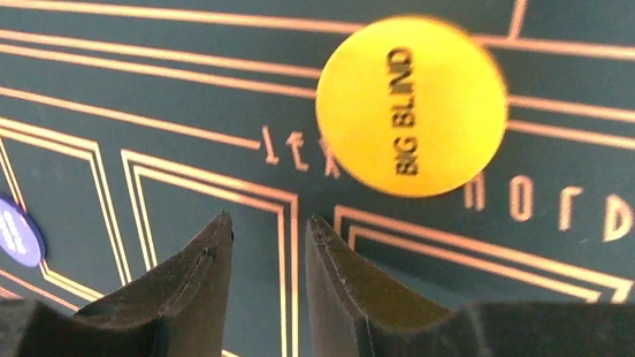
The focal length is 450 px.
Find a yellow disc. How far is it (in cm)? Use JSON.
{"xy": [411, 106], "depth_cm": 11.3}
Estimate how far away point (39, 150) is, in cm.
21.2
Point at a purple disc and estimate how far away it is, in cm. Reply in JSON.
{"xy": [12, 229], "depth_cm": 25.7}
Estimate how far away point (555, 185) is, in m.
0.109
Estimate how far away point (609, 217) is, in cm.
10.6
